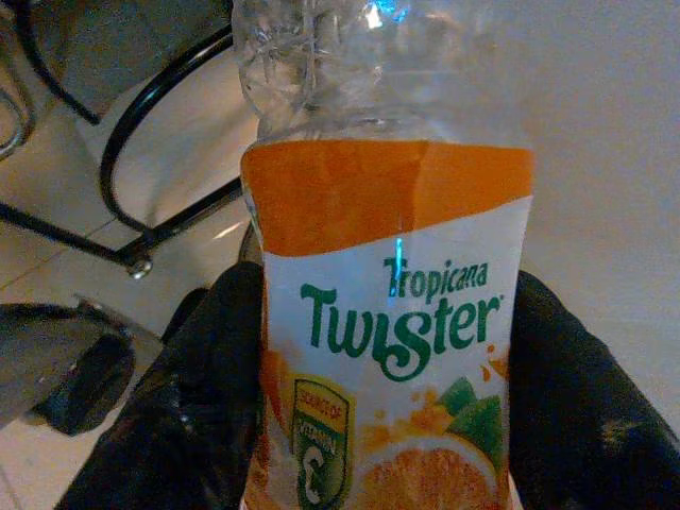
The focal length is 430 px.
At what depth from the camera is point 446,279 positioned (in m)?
0.06

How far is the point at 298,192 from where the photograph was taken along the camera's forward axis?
6.4 cm

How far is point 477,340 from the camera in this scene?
66 mm

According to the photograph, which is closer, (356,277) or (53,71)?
(356,277)

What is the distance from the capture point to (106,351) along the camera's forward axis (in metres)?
0.35

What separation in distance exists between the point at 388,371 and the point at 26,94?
856 mm

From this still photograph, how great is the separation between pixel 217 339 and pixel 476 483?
0.05m

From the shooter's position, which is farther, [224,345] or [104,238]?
[104,238]

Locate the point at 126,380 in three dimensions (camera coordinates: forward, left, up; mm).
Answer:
(379, 189, -118)

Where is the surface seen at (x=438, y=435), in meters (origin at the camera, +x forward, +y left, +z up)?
(0.064, -0.015, -0.028)

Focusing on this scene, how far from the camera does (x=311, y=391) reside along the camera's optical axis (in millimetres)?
65

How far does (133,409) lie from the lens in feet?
0.19

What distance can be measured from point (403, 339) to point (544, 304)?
0.095ft

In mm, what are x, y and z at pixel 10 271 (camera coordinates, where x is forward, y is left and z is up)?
(669, 516, -36)

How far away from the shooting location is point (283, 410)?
0.07 metres

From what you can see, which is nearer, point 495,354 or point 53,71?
point 495,354

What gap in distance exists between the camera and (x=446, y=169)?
6.1 centimetres

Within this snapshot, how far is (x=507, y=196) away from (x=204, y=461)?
2.34 inches

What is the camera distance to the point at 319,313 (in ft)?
0.21

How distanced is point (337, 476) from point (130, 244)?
2.196ft

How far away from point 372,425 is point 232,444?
0.02 metres
